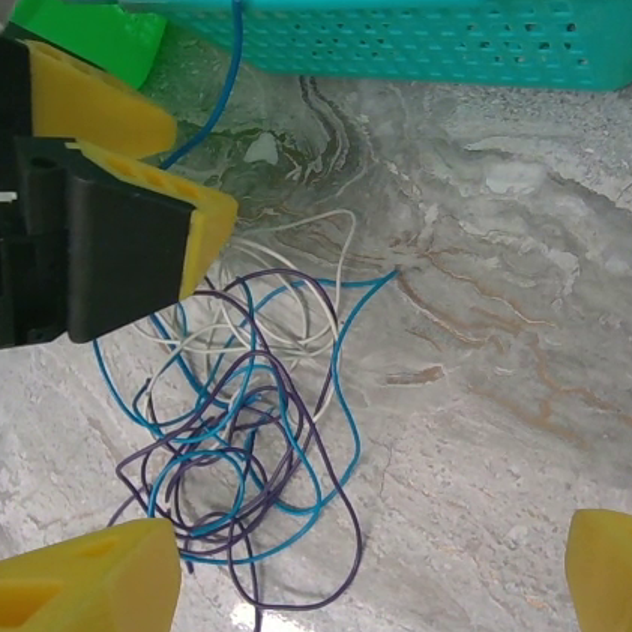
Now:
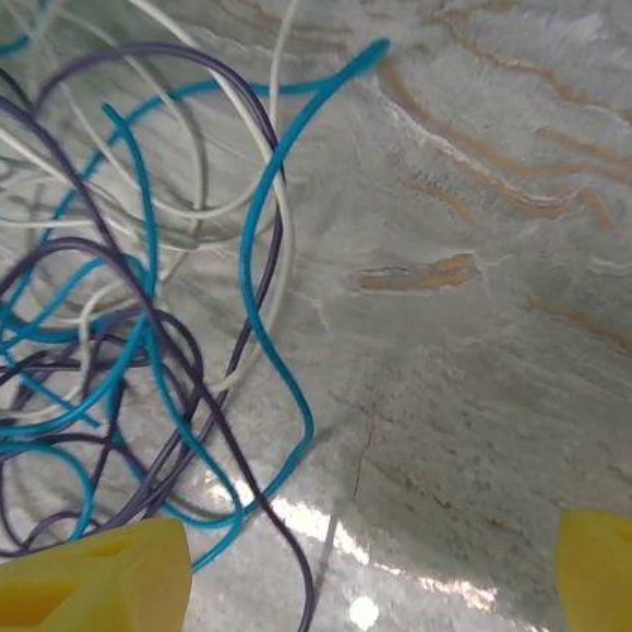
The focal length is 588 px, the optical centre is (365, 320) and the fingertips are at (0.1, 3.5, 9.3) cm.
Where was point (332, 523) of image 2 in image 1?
[368, 510]
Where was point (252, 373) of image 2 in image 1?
[327, 428]
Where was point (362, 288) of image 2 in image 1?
[387, 383]
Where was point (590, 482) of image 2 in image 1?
[498, 478]
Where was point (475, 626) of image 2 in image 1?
[442, 561]
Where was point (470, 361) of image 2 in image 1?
[440, 419]
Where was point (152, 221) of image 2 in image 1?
[277, 348]
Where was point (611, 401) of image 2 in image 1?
[507, 436]
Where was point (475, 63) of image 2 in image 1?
[442, 276]
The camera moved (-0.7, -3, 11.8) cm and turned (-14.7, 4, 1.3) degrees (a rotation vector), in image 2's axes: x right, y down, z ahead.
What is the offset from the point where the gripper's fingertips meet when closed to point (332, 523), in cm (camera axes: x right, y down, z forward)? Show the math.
Same point in image 1: (368, 510)
Lens distortion: small
Corrected for the turn = (368, 510) rotated by (14.7, -4, -1.3) degrees = (330, 353)
Disparity in y = 353 − 523 = -170 px
Pixels from centre = 353 − 320 = 33 px
Depth = (focal length × move down − pixels from centre × move ahead) / disparity = (588 × (-3) − 33 × 11.8) / (-170) = (-1764 − 389.4) / (-170) = -2153.4 / (-170) = 12.7 cm
Right of the camera = (x − centre x) × depth / focal length = (332 − 365) × 12.7 / 588 = -0.7 cm
Down from the camera = (y − centre y) × depth / focal length = (523 − 320) × 12.7 / 588 = 4.4 cm
From the fingertips = (right, down, depth) − fingertips = (-0.7, 4.4, 12.7) − (0.1, 3.5, 9.3) = (-0.8, 0.9, 3.4) cm
Between the fingers? no
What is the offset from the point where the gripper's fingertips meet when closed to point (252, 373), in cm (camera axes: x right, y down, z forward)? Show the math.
Same point in image 1: (327, 428)
Lens distortion: small
Corrected for the turn = (327, 428) rotated by (14.7, -4, -1.3) degrees = (287, 277)
Disparity in y = 277 − 373 = -96 px
Pixels from centre = 277 − 320 = -43 px
Depth = (focal length × move down − pixels from centre × move ahead) / disparity = (588 × (-3) − (-43) × 11.8) / (-96) = (-1764 − (-507.4)) / (-96) = -1256.6 / (-96) = 13.1 cm
Right of the camera = (x − centre x) × depth / focal length = (252 − 365) × 13.1 / 588 = -2.5 cm
Down from the camera = (y − centre y) × depth / focal length = (373 − 320) × 13.1 / 588 = 1.2 cm
From the fingertips = (right, down, depth) − fingertips = (-2.5, 1.2, 13.1) − (0.1, 3.5, 9.3) = (-2.6, -2.3, 3.8) cm
Between the fingers? no
